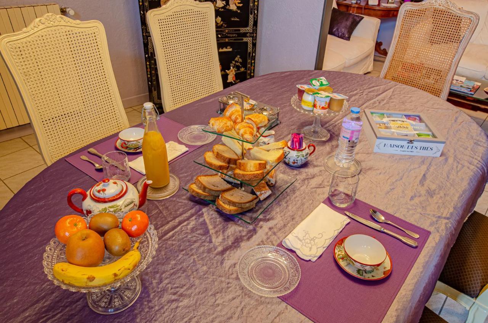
**Determine the length of the glass bottle with orange juice at pixel 154,148. (in cm) Just the number.**
23.7

**how long the banana at pixel 97,272 in real life
(in cm) Just the number.**
17.1

**Edge to edge, how wide is the banana at pixel 97,272? (in cm) Just the number.**
3.8

**Could you tell me the width of the glass cake stand at pixel 114,289? (in cm) Just the number.**
22.3

**I want the one farther from the camera, the glass bottle with orange juice at pixel 154,148 or the banana at pixel 97,272.**
glass bottle with orange juice

